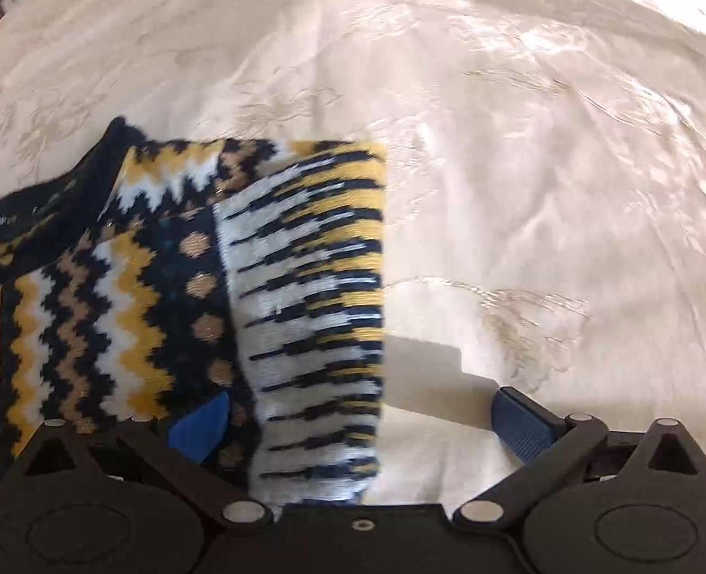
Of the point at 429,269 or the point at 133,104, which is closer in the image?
the point at 429,269

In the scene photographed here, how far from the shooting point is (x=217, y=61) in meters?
0.210

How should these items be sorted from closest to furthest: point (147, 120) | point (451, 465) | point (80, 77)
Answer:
1. point (451, 465)
2. point (147, 120)
3. point (80, 77)

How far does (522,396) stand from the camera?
4.21 inches

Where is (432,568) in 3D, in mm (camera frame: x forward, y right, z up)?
(44, 10, -37)

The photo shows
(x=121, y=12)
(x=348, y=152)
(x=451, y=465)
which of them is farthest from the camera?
(x=121, y=12)

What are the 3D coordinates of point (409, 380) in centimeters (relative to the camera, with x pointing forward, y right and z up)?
(12.4, 1.8, -2.9)

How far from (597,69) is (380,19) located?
0.421ft

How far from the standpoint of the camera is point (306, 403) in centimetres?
11.5

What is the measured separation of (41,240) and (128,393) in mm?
109

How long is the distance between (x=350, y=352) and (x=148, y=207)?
120mm

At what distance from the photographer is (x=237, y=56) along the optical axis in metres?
0.209

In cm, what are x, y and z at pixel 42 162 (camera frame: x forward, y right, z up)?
(20.2, -20.9, 8.6)

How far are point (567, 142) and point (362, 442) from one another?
0.143 metres

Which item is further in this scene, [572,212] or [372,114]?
[372,114]

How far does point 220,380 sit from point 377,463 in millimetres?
58

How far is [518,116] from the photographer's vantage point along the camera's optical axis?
0.156m

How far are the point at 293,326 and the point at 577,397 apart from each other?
9.4 cm

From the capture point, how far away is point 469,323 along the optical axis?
128 mm

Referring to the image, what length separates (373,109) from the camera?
0.171 m

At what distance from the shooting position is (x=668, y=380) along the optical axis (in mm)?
102

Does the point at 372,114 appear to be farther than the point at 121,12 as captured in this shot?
No

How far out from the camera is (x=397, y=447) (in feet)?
0.382
